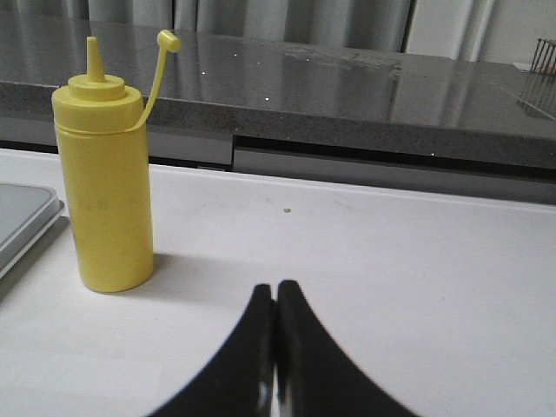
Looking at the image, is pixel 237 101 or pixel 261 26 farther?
pixel 261 26

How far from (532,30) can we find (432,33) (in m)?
0.233

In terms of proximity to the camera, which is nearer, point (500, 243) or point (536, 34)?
point (500, 243)

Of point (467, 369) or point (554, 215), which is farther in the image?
point (554, 215)

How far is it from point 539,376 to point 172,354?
0.276m

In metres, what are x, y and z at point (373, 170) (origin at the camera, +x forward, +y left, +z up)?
(0.592, -0.136, 0.038)

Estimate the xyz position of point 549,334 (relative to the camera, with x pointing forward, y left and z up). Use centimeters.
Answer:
(36.6, -23.2, -11.5)

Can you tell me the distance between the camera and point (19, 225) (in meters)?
0.377

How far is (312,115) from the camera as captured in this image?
54.7 centimetres

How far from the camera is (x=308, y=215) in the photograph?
51.2 cm

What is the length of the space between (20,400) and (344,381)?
0.940 ft

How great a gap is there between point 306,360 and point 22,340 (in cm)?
31.4

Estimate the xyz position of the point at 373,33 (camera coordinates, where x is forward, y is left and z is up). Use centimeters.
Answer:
(108.5, -24.6, 41.6)

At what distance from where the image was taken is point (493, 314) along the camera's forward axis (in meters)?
0.383

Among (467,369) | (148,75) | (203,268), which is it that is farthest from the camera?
(148,75)

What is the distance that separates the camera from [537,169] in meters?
0.586

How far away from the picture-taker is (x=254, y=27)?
3.618 ft

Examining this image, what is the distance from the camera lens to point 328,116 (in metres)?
0.546

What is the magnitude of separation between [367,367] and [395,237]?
194 mm

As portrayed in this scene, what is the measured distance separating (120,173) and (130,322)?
11.9 cm

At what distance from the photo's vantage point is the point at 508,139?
539 millimetres

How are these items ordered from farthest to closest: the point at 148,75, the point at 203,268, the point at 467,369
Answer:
1. the point at 148,75
2. the point at 203,268
3. the point at 467,369

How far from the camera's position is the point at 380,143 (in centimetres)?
55.4
